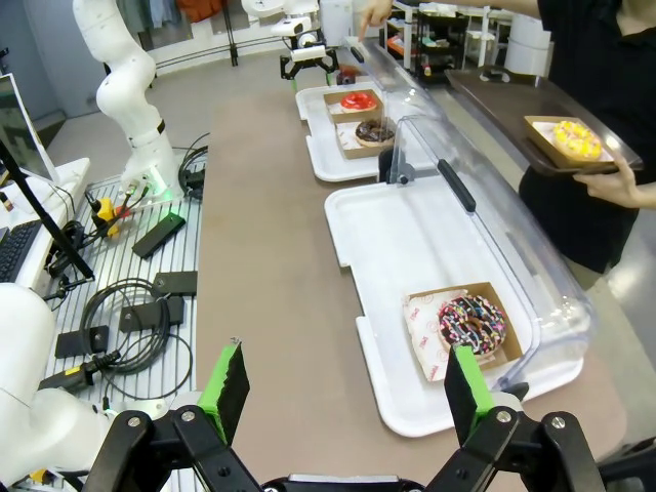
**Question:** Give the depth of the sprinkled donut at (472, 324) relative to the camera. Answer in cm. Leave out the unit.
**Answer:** 46.9

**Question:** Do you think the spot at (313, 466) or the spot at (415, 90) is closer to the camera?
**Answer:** spot at (313, 466)

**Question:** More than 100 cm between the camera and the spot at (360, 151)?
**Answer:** no

